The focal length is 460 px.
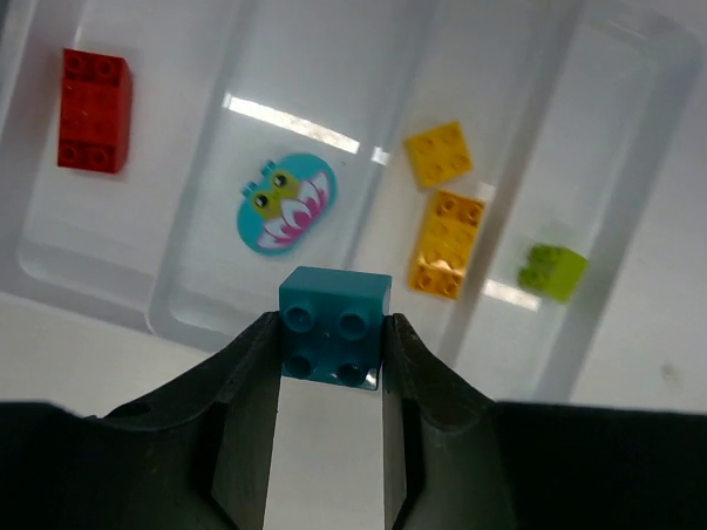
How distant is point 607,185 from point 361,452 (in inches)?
9.81

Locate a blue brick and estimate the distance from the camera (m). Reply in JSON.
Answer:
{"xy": [334, 330], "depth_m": 0.134}

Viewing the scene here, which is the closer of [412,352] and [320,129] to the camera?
[412,352]

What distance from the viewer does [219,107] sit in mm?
276

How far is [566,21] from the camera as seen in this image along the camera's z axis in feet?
0.970

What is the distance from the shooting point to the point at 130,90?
0.264 m

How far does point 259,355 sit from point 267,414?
0.068 feet

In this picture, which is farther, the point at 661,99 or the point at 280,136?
the point at 661,99

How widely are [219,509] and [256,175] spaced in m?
0.231

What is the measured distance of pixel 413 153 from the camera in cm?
27.4

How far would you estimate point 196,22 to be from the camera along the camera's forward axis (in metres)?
0.268

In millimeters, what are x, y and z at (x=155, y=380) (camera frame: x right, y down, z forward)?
(-129, 75, 292)

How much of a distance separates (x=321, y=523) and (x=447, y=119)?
0.290m

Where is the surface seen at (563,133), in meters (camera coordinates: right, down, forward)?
(0.139, -0.087, 0.305)

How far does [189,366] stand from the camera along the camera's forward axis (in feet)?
0.966

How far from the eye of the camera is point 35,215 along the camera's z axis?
0.266 metres

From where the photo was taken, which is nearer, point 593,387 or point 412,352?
point 412,352

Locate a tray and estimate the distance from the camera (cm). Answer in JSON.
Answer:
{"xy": [325, 55], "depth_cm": 28.0}

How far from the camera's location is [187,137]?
0.275 m
